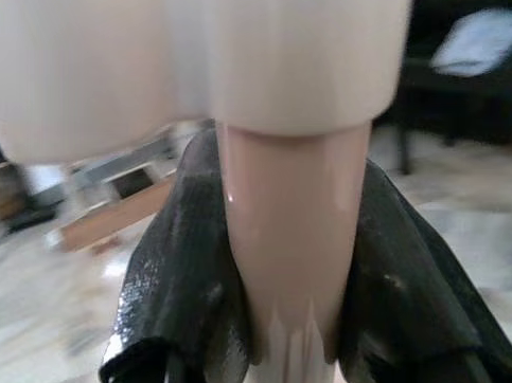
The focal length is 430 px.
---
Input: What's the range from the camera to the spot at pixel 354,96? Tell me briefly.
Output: Depth: 65 mm.
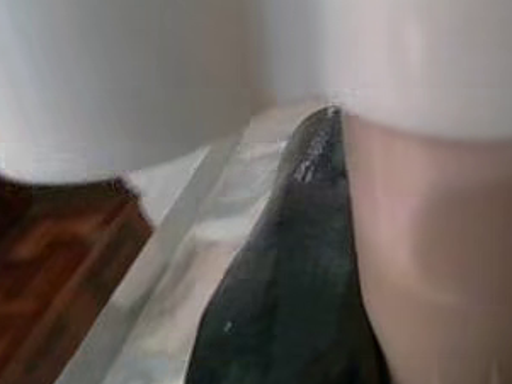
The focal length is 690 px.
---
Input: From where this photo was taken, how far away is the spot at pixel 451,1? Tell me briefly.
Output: The depth is 59 mm.
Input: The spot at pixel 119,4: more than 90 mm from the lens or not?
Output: No.
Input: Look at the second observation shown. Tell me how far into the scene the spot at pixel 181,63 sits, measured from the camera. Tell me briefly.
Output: Approximately 67 mm.
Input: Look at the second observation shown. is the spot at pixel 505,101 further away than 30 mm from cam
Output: Yes.
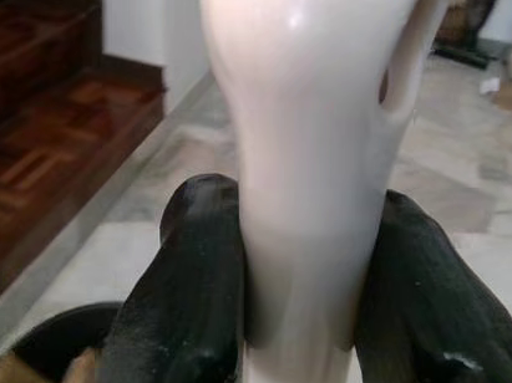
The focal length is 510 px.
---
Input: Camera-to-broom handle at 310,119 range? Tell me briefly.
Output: 59 mm, roughly.
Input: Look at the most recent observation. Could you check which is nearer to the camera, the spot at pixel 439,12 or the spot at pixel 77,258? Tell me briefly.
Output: Pretty sure it's the spot at pixel 439,12.
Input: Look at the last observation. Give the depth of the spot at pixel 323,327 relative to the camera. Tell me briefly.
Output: Approximately 80 mm.
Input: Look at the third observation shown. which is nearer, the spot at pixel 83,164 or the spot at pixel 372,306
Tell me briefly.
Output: The spot at pixel 372,306.
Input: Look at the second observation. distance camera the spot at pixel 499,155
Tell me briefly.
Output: Close to 67 mm.
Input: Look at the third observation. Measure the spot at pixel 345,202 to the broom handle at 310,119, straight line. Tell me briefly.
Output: It's about 13 mm.
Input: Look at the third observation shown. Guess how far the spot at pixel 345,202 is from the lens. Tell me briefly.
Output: 66 mm.
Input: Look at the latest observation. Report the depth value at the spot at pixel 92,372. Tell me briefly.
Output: I'd say 660 mm.
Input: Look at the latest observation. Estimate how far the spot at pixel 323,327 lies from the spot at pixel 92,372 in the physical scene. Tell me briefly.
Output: Around 655 mm, point to point.
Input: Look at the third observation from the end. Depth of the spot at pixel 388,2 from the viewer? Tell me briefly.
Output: Estimated at 61 mm.
